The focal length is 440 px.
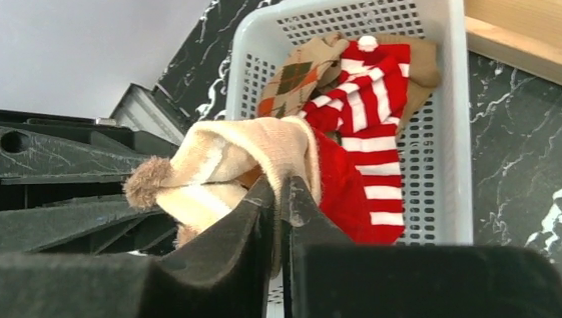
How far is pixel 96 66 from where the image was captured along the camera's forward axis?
679mm

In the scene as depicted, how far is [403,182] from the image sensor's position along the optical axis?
19.45 inches

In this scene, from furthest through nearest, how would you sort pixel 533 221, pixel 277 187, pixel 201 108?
pixel 201 108, pixel 533 221, pixel 277 187

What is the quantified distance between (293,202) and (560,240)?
412 mm

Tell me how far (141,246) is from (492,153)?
393mm

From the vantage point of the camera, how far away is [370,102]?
46.8 centimetres

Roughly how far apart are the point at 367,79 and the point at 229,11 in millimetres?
319

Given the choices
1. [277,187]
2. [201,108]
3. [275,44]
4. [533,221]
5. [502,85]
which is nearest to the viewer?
[277,187]

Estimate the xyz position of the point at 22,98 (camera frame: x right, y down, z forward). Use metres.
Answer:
(-0.371, -0.088, 0.632)

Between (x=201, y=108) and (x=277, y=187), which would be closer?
(x=277, y=187)

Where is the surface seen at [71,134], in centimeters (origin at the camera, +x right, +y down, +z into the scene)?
(-9.0, -1.1, 19.0)

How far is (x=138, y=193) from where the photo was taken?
0.151 meters

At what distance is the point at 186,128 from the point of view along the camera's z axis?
2.230 feet

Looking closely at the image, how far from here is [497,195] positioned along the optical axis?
450mm

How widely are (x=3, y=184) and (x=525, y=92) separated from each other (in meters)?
0.473

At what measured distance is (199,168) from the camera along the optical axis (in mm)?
154

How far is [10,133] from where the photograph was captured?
6.24 inches

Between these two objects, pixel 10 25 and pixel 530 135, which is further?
pixel 10 25

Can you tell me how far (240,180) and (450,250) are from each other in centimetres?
13.5

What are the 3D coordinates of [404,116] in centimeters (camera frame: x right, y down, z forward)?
(14.1, -4.9, 48.9)

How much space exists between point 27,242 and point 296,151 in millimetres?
99

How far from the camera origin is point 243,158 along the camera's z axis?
157mm

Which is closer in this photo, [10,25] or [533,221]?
[533,221]
